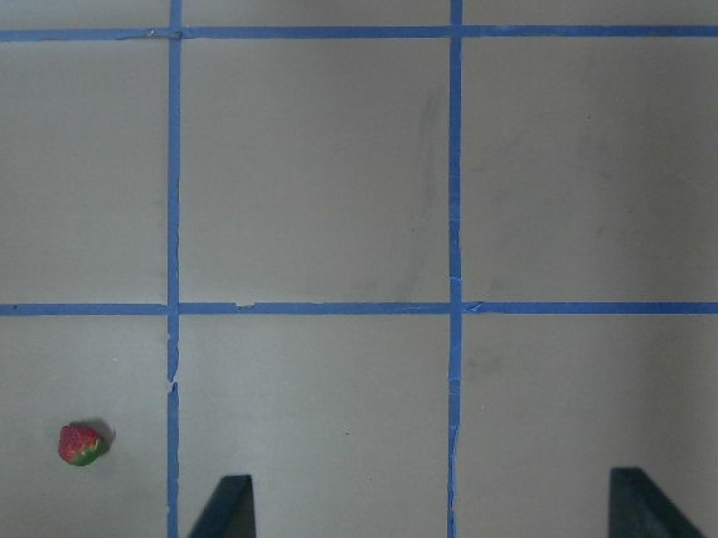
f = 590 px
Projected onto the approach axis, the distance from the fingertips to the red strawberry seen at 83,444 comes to 313 mm.
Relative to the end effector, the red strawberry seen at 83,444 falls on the left.
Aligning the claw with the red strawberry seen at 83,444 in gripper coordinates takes 265 mm left and 117 mm down.
